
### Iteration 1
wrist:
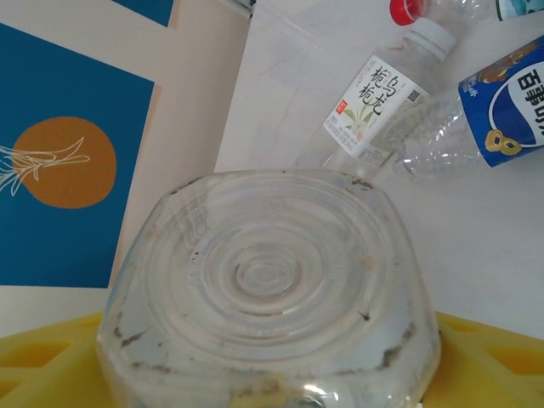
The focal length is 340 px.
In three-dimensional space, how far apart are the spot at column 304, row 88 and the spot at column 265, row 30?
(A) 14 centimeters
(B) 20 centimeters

(B) 20 centimeters


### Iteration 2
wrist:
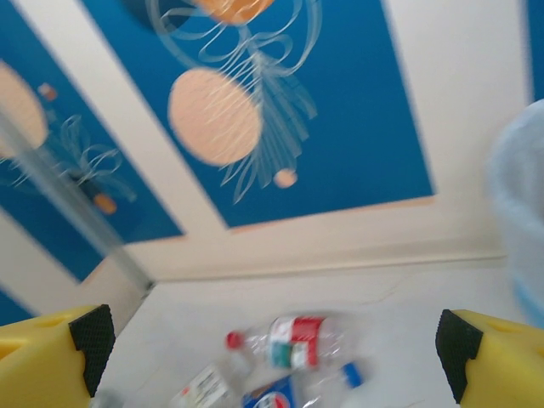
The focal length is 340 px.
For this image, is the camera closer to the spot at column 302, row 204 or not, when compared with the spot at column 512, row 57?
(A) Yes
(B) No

(B) No

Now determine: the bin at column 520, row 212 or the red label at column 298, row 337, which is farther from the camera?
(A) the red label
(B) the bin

(A) the red label

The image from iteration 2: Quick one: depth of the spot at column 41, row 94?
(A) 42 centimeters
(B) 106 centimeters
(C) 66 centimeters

(C) 66 centimeters

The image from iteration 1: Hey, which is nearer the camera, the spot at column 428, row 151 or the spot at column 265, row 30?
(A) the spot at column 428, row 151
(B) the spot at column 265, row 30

(A) the spot at column 428, row 151

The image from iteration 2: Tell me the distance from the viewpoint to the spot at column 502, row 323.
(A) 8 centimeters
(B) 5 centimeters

(A) 8 centimeters

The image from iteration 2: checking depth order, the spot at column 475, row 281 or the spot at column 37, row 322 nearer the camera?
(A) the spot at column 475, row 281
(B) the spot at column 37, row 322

(B) the spot at column 37, row 322

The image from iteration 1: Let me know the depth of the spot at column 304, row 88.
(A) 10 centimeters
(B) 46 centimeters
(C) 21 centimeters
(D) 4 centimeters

(B) 46 centimeters

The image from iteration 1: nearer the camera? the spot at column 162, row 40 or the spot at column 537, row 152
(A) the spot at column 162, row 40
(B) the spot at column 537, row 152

(B) the spot at column 537, row 152

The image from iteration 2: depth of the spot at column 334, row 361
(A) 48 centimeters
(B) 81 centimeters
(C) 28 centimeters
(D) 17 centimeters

(A) 48 centimeters

